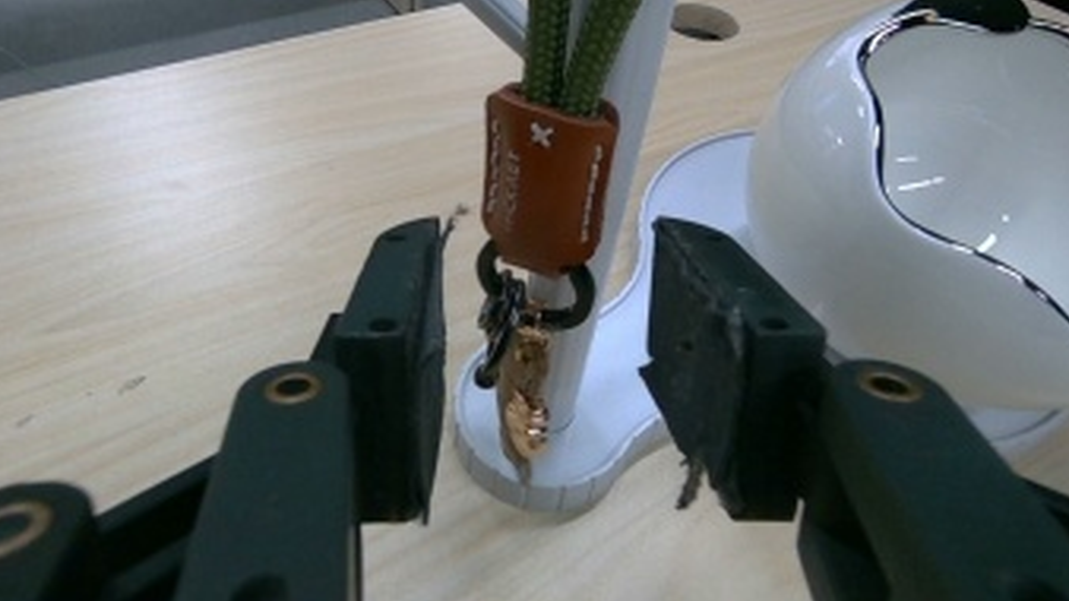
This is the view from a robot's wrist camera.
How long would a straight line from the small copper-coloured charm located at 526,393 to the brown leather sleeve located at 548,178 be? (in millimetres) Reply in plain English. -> The small copper-coloured charm located at 526,393 and the brown leather sleeve located at 548,178 sit about 68mm from each other.
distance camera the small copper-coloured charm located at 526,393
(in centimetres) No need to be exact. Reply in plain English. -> Along the camera's viewing axis, the small copper-coloured charm located at 526,393 is 17cm out.
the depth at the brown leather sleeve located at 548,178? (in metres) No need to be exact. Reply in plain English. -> The brown leather sleeve located at 548,178 appears at a camera distance of 0.12m.
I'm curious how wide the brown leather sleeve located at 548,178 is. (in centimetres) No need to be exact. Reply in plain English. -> The brown leather sleeve located at 548,178 has a width of 2cm.
